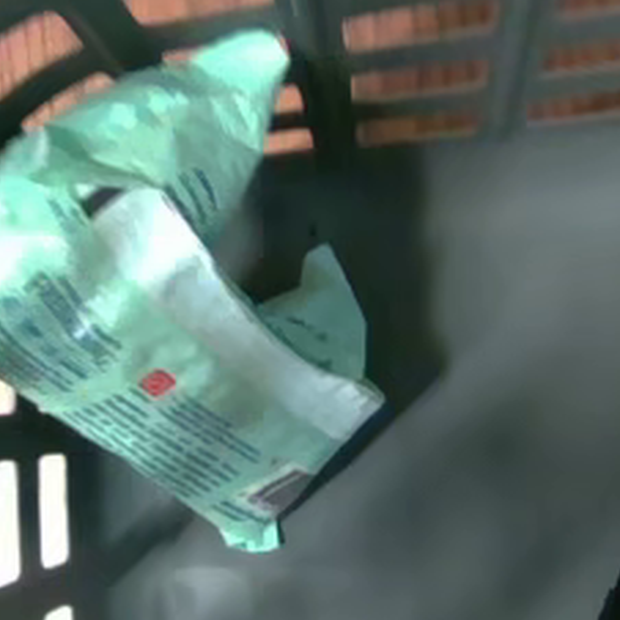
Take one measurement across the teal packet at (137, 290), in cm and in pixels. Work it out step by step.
Physical span ~ 7.5 cm
Edge pixels: (55, 416), (287, 62)
Span in pixels = sqrt((287 - 55)**2 + (416 - 62)**2) = 423 px
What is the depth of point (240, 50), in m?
0.154
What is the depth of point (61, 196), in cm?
14.3
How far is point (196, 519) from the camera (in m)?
0.225
